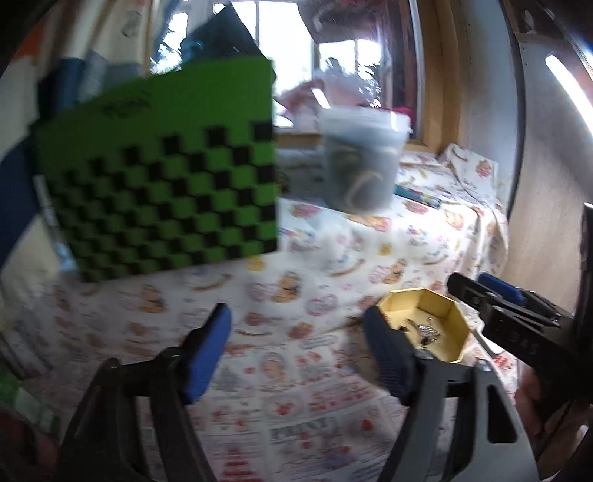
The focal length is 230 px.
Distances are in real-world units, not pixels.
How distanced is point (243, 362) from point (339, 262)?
15.3 cm

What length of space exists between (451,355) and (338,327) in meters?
0.154

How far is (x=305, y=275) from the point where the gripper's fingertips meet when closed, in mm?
85

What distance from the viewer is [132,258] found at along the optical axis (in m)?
0.133

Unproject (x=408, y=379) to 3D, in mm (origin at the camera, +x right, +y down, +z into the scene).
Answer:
(39, 46, 62)

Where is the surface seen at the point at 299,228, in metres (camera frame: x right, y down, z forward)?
(0.004, -0.016, 0.194)

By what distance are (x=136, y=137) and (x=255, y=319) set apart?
0.196 metres

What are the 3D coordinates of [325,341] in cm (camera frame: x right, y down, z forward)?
(3.7, 11.2, 25.3)

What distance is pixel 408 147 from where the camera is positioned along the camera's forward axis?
33.7 cm

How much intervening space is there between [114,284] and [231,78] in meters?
0.192

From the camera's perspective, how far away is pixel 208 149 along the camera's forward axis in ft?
0.370

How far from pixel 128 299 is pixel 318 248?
18.6 centimetres

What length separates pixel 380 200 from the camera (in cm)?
21.3

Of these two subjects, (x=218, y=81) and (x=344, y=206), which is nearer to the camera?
(x=218, y=81)

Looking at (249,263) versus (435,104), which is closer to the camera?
(249,263)

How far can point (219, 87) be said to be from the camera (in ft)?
0.310

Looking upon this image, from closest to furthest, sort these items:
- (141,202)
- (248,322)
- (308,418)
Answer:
(141,202) < (308,418) < (248,322)

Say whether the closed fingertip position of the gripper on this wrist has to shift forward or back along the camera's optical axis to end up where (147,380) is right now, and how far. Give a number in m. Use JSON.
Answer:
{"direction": "back", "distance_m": 0.072}

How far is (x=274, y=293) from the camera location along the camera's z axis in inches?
8.36

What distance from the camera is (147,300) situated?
177mm

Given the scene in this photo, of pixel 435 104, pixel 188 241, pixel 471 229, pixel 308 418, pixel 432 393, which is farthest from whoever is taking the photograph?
pixel 435 104

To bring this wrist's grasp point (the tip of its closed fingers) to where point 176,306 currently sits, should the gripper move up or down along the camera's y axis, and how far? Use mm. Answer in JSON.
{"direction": "down", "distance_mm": 21}

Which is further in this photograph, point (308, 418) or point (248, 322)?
point (248, 322)

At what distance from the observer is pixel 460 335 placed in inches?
8.17

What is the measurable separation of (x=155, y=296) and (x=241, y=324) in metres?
0.095

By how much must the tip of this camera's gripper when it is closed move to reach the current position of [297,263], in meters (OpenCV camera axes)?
(0.002, -0.021, 0.071)

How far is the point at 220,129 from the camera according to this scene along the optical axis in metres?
0.108
